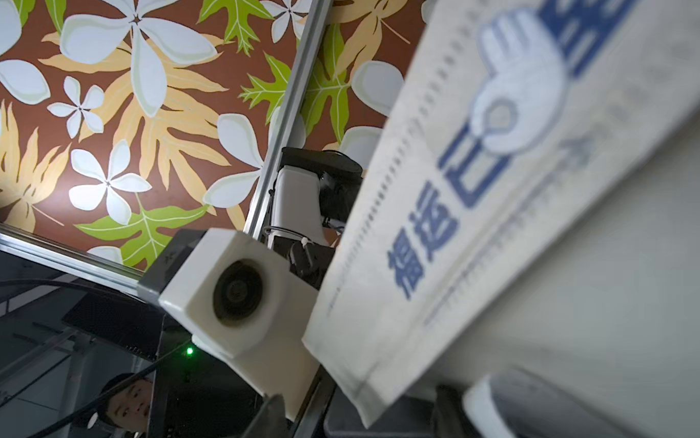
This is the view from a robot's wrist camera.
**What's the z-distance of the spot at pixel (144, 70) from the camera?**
61.0cm.

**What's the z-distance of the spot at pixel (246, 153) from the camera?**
63.7cm.

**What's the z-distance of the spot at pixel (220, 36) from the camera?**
60.1cm.

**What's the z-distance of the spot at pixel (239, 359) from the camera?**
12.5cm.

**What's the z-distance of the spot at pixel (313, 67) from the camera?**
61.5cm.

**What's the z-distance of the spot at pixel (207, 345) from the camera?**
12.2cm.

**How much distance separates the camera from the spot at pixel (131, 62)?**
60.7cm.

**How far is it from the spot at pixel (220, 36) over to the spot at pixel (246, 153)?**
19.1cm.

